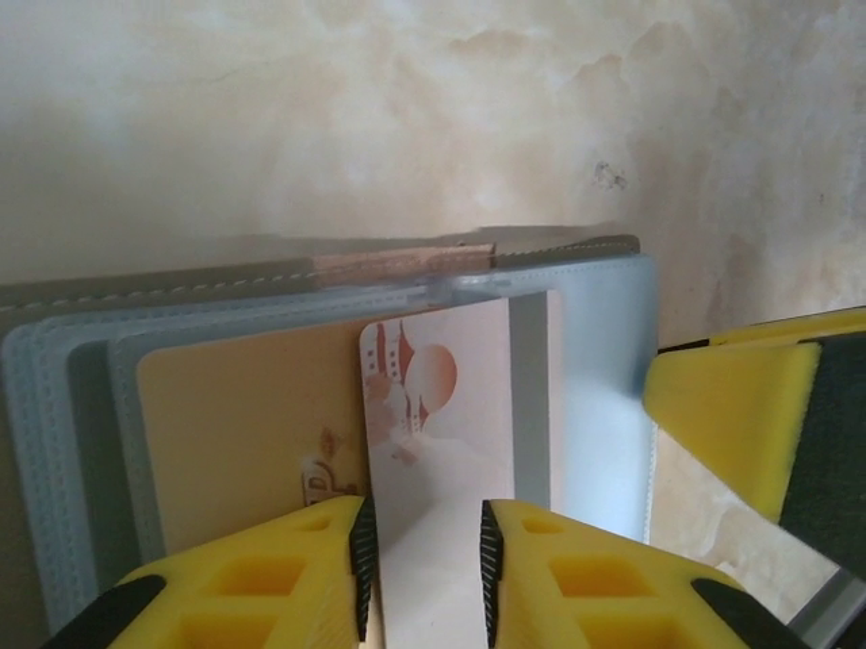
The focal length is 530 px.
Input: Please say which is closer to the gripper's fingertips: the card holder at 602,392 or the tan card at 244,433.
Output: the tan card
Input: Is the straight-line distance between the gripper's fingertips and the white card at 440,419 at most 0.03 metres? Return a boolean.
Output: true
